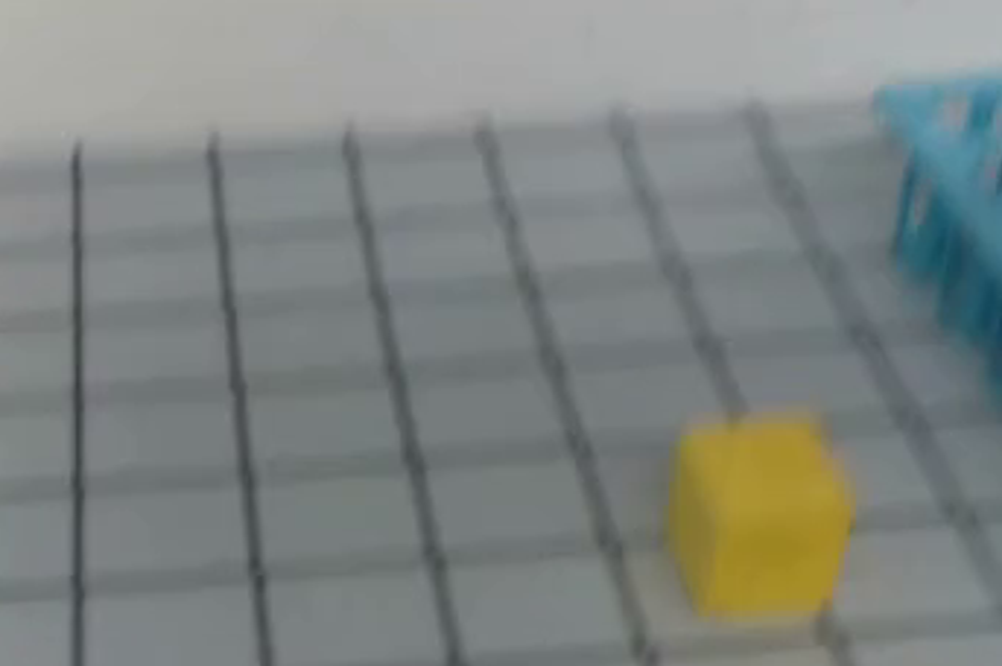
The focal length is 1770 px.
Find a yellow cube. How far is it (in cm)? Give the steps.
Location: (758, 518)
Edges: (759, 416), (759, 611)
Apparent span = 611 - 416 = 195 px
Real span: about 5.5 cm
Depth = focal length * real span / apparent span = 1770 * 5.5 / 195 = 49.9 cm
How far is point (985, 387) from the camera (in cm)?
58.2
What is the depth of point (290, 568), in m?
0.526
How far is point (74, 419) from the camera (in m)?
0.583
